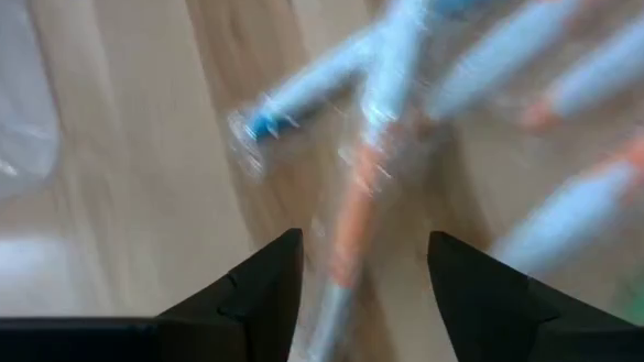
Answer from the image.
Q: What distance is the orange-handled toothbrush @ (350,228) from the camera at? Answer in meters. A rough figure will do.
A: approximately 0.13m
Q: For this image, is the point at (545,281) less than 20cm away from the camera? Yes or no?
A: yes
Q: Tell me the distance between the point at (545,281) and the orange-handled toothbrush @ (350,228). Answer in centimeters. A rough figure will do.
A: approximately 7cm
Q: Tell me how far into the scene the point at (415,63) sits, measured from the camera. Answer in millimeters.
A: approximately 130mm
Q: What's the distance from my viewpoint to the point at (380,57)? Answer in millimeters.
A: approximately 130mm
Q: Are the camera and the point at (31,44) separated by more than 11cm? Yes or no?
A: yes
